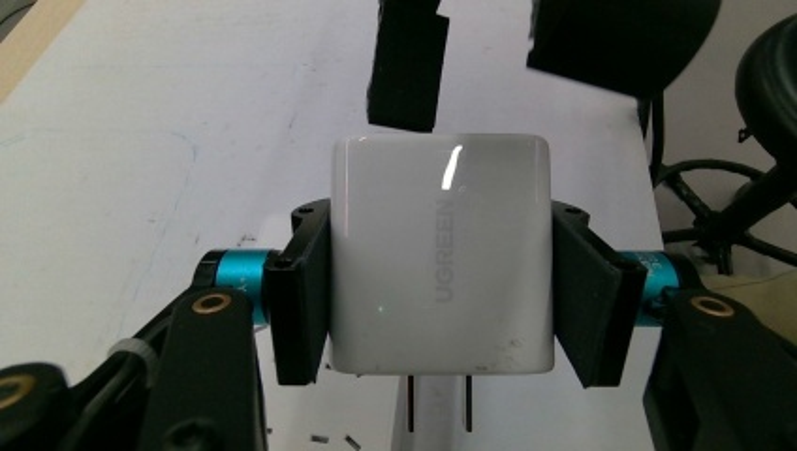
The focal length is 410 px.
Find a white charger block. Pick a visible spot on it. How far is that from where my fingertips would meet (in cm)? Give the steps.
Where the fingertips would meet: at (433, 252), depth ≈ 11.4 cm
White charger block: at (440, 198), depth ≈ 7.7 cm
Ahead = object depth − fingertip depth = 7.7 − 11.4 = -3.7 cm
Right of the fingertips ≈ -0.2 cm
Down from the fingertips ≈ -1.3 cm
Total distance = √(ahead² + right² + down²) = √((-3.7)² + (-0.2)² + (-1.3)²) = 3.9 cm
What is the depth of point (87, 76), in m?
0.349
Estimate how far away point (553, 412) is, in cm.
19.1
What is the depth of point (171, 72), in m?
0.339
